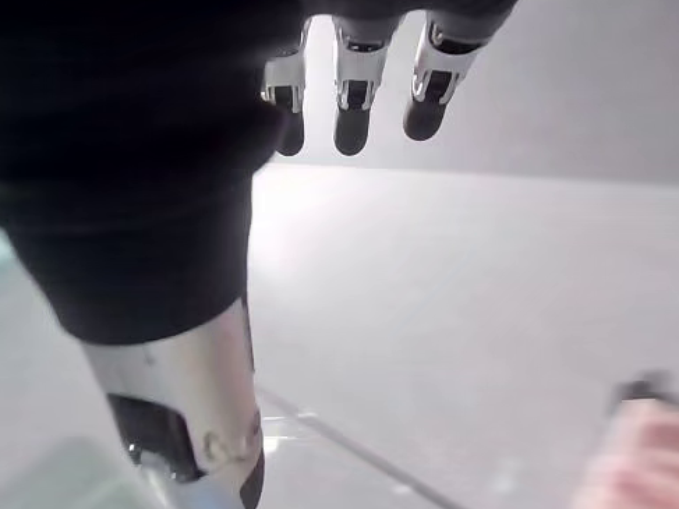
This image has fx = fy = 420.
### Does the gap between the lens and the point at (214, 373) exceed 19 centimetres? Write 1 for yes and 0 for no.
0

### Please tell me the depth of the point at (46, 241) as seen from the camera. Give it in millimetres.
About 57 millimetres.

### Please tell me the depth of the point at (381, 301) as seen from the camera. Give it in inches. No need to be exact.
29 inches or so.

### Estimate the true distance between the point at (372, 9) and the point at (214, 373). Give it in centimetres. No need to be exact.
It comes to 10 centimetres.

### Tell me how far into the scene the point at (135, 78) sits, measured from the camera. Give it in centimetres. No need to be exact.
Its depth is about 5 centimetres.

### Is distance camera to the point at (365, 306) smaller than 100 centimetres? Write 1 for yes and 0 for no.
1

